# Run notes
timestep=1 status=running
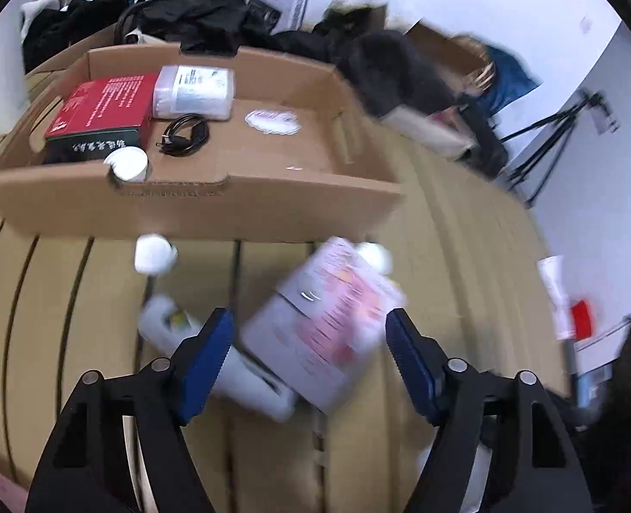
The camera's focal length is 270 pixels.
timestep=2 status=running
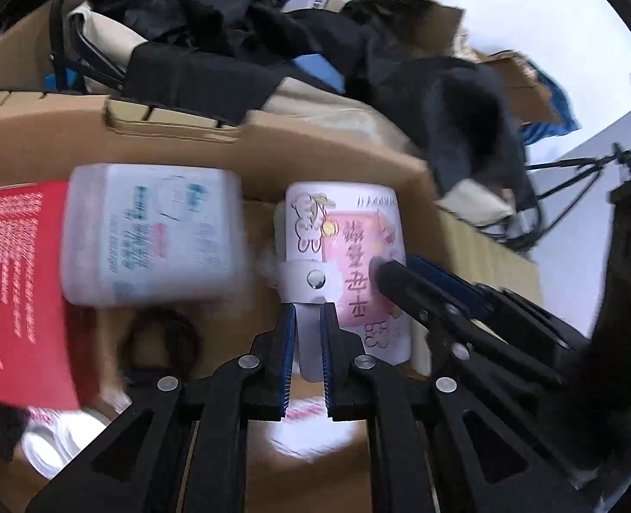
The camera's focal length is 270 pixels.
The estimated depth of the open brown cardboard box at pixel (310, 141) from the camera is 12.1 centimetres.
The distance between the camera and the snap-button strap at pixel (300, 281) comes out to 12.5 centimetres.
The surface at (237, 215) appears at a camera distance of 11.2 centimetres.
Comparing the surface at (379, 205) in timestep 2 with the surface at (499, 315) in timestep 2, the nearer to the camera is the surface at (499, 315) in timestep 2.
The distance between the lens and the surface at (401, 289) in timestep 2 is 11.9 centimetres.
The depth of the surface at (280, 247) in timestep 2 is 13.7 centimetres.
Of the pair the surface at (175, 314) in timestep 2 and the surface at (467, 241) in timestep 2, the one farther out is the surface at (467, 241) in timestep 2.
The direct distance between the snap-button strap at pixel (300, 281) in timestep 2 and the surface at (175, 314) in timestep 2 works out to 6.4 centimetres.
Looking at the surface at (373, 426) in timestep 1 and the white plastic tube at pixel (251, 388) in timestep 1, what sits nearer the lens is the white plastic tube at pixel (251, 388) in timestep 1.
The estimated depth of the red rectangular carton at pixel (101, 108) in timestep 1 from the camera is 15.0 centimetres.
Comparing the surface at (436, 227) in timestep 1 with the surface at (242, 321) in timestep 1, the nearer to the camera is the surface at (242, 321) in timestep 1.
